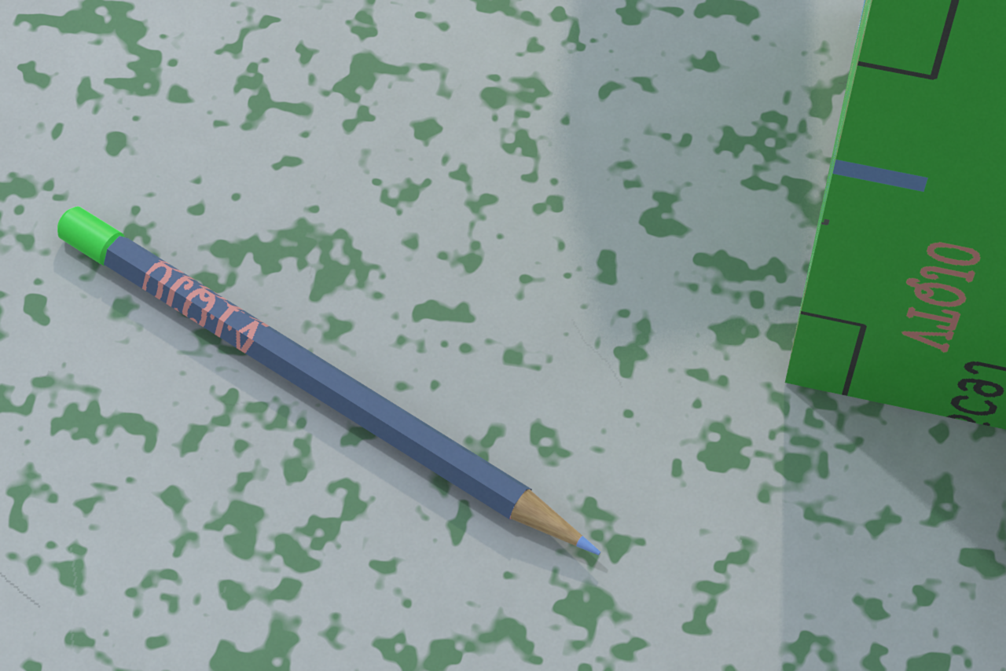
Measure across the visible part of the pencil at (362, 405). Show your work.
True span ≈ 13.4 cm
Opposite edges: (61, 217), (600, 553)
Span in the image = sqrt((600 - 61)^2 + (553 - 217)^2) = 635 px
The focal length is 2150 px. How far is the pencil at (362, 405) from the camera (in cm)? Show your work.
Depth = focal length * true span / span in the image = 2150 * 13.4 / 635 = 45.4 cm
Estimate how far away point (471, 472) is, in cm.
41.6
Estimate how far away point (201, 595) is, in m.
0.412
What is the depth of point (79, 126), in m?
0.468
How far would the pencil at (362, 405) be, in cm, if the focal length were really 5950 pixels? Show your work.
Depth = focal length * true span / span in the image = 5950 * 13.4 / 635 = 125.6 cm
